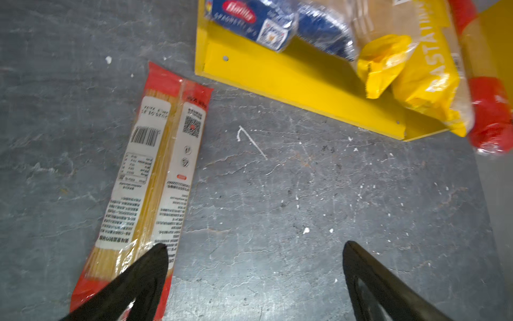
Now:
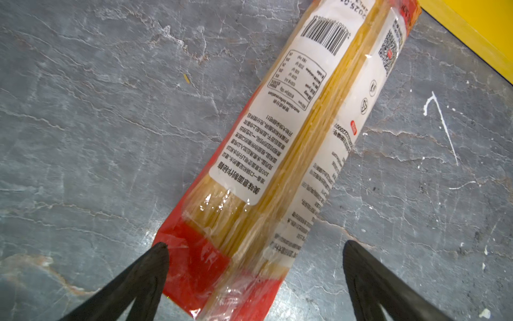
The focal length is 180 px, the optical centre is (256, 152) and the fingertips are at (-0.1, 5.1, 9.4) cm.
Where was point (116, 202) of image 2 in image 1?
[36, 295]
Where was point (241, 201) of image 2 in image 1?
[120, 251]
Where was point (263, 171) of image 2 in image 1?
[128, 228]
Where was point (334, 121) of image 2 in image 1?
[166, 180]
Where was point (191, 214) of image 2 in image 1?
[92, 273]
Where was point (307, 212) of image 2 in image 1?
[166, 235]
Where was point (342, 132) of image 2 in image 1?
[173, 183]
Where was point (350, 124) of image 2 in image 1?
[177, 177]
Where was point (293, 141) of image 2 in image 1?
[143, 203]
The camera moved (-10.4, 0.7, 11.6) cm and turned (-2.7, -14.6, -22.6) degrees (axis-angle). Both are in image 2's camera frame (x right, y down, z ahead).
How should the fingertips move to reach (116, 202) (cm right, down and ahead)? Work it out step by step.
In image 1: (36, 295)
Lens distortion: small, but non-square pixels can throw off triangulation
Estimated depth: about 12.2 cm
Right of the camera: about -9.5 cm
Down from the camera: about 3.2 cm
Offset = (right, down, depth) - fingertips = (-9.5, 3.2, 12.2) - (-0.1, 5.1, 9.4) = (-9.4, -1.9, 2.8) cm
Between the fingers? no
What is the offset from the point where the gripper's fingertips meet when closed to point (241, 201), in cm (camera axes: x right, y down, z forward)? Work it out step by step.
In image 1: (120, 251)
Lens distortion: small
Corrected for the turn = (120, 251) rotated by (2.7, 14.6, 22.6) degrees = (162, 185)
Disparity in x = 162 - 241 = -79 px
Pixels from centre = 162 - 256 = -94 px
Depth = (focal length * move right - pixels from centre * move ahead) / disparity = (180 * (-10.4) - (-94) * 11.6) / (-79) = (-1872 - (-1090.4)) / (-79) = -781.6 / (-79) = 9.9 cm
Right of the camera: about -0.8 cm
Down from the camera: about 2.5 cm
Offset = (right, down, depth) - fingertips = (-0.8, 2.5, 9.9) - (-0.1, 5.1, 9.4) = (-0.7, -2.6, 0.5) cm
Between the fingers? no
